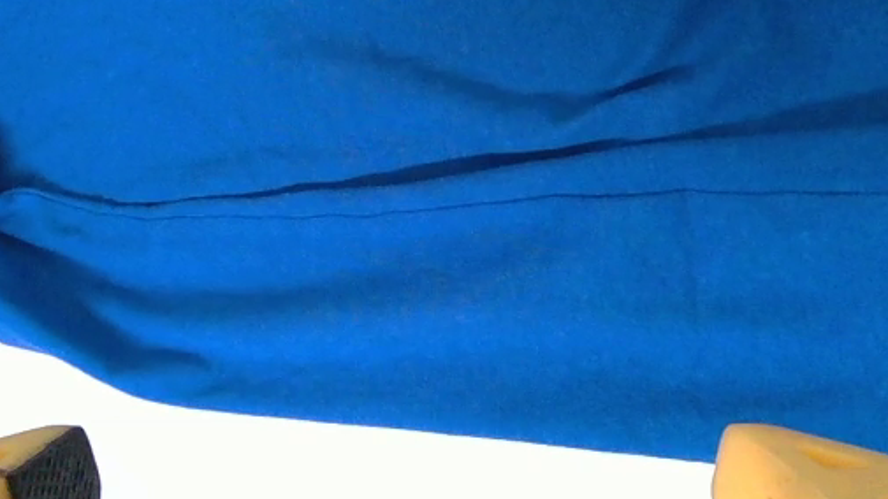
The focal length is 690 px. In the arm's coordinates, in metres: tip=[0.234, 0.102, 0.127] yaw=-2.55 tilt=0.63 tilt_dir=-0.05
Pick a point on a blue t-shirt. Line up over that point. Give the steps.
Blue t-shirt: pixel (516, 104)
Spot straight below the gripper: (609, 294)
Offset right in the image ≈ -0.028 m
Offset up in the image ≈ 0.053 m
Image right, in the arm's axes = (cos(yaw), sin(yaw)) = (cos(-2.55), sin(-2.55)) = (-0.830, -0.558)
Image up, in the arm's axes = (-sin(yaw), cos(yaw)) = (0.558, -0.830)
Move = offset right · image right + offset up · image up = -0.028 · (-0.830, -0.558) + 0.053 · (0.558, -0.830) = (0.053, -0.028) m
New position = tip + move = (0.234, 0.102) + (0.053, -0.028) = (0.287, 0.074) m
Distance to move = √(0.053² + (-0.028)²) = 0.060 m
Lined up to begin with (within 0.02 m)? 0.060 ≥ 0.02, so no
